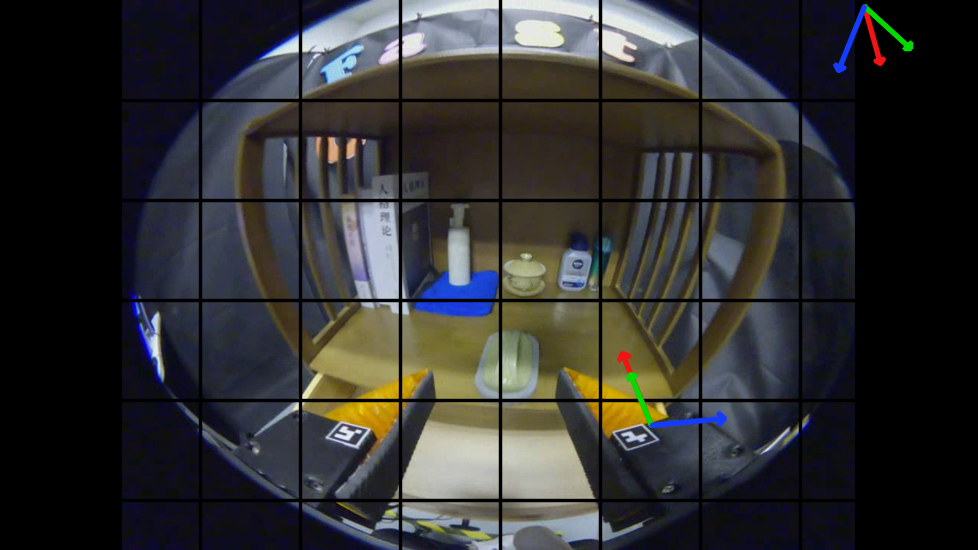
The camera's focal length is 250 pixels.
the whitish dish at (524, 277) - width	0.07 metres
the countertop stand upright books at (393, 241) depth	0.35 metres
